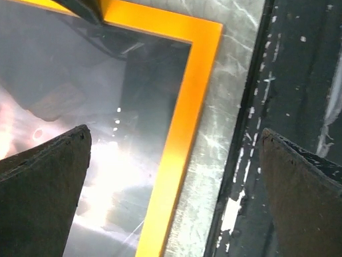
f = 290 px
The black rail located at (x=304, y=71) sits 14.6 cm from the gripper's fingertips.
